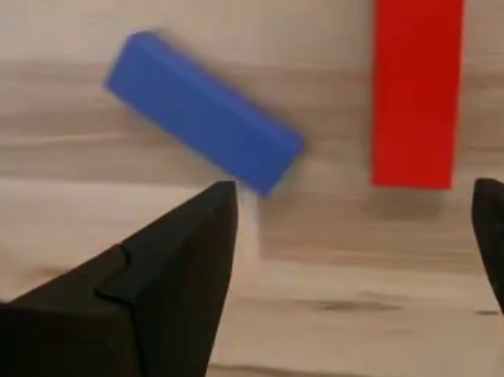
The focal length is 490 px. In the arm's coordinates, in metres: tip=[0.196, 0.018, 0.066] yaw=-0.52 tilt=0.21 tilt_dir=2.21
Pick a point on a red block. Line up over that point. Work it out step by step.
Red block: pixel (417, 55)
Spot straight below the gripper: (382, 116)
Offset right in the image ~ 0.011 m
Offset up in the image ~ 0.023 m
Image right, in the arm's axes = (cos(yaw), sin(yaw)) = (cos(-0.52), sin(-0.52)) = (0.868, -0.497)
Image up, in the arm's axes = (-sin(yaw), cos(yaw)) = (0.497, 0.868)
Move = offset right * image right + offset up * image up = 0.011 * (0.868, -0.497) + 0.023 * (0.497, 0.868) = (0.021, 0.014) m
Goal = tip + move = (0.196, 0.018) + (0.021, 0.014) = (0.217, 0.032) m
Distance to move = sqrt(0.021**2 + 0.014**2) = 0.025 m
Lined up already (within 0.02 m)? 0.025 >= 0.02, so no
